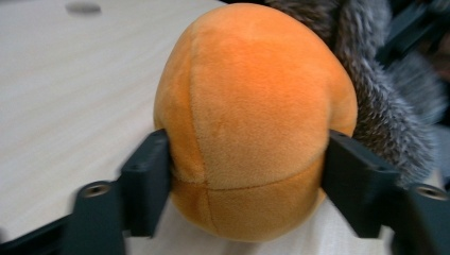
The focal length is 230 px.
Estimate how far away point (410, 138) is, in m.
0.124
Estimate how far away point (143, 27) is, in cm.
34.3
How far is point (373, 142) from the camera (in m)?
0.133
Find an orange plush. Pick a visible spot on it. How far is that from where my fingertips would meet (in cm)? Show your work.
Where the fingertips would meet: pixel (244, 142), depth: about 11.4 cm
Orange plush: pixel (255, 94), depth: about 7.8 cm
Forward = object depth - fingertip depth = 7.8 - 11.4 = -3.6 cm
Right of the fingertips: about 0.1 cm
Down from the fingertips: about -1.9 cm
Total distance = sqrt(forward^2 + right^2 + down^2) = sqrt((-3.6)^2 + 0.1^2 + (-1.9)^2) = 4.1 cm
